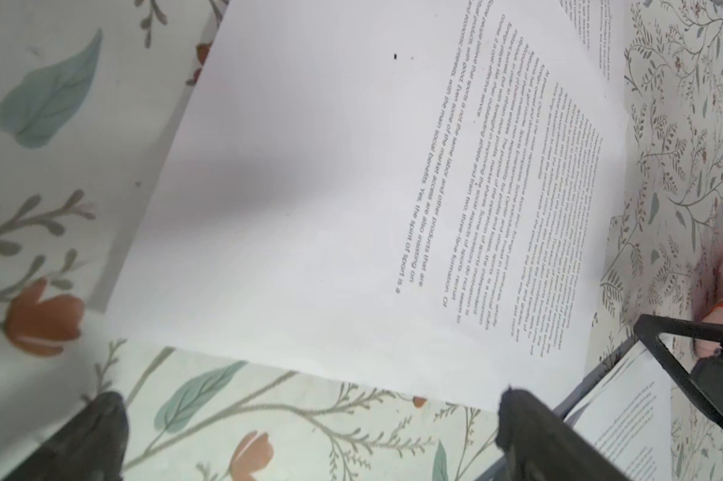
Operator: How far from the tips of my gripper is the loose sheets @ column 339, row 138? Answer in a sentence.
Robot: The distance separating the loose sheets @ column 339, row 138 from the fingertips is 8.5 centimetres.
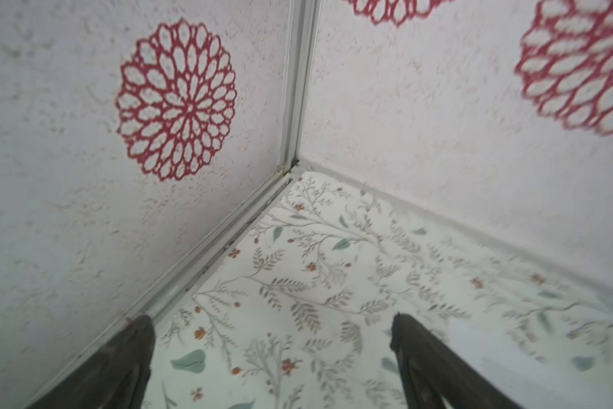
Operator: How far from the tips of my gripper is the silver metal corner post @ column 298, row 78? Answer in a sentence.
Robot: The distance separating the silver metal corner post @ column 298, row 78 from the fingertips is 43.4 centimetres.
